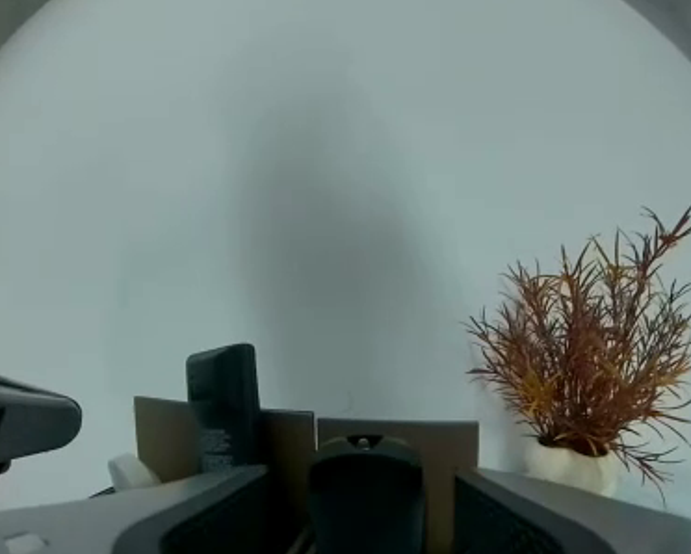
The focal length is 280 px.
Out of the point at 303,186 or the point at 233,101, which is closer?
the point at 303,186

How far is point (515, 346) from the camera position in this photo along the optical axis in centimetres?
21.5

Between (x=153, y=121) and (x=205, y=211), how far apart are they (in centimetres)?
23.3

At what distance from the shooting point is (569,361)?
0.579ft

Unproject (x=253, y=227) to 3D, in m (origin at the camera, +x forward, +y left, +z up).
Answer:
(0.369, 0.120, 0.066)

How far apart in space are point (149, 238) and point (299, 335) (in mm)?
279

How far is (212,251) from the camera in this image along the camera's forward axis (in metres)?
0.37

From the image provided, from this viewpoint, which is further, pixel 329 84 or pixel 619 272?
pixel 329 84

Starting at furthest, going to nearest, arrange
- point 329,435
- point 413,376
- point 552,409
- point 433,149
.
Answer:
point 433,149
point 413,376
point 552,409
point 329,435

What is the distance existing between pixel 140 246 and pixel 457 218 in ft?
1.48

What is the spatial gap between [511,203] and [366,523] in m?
0.38

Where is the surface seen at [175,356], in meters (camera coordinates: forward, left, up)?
(0.350, 0.237, -0.101)

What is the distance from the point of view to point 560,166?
1.108ft

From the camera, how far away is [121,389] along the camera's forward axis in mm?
349

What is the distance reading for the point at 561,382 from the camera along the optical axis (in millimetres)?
177

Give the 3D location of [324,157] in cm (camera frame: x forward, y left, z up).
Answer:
(37.6, 2.9, 16.1)

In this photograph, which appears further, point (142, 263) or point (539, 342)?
point (142, 263)

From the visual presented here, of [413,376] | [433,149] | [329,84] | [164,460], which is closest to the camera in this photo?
[164,460]

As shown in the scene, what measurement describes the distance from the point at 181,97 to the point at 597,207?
2.218ft

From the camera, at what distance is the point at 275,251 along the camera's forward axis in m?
0.36

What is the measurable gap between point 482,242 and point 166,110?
54.7 cm

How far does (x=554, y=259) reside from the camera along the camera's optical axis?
31.4 cm

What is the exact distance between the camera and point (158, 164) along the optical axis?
1.346ft
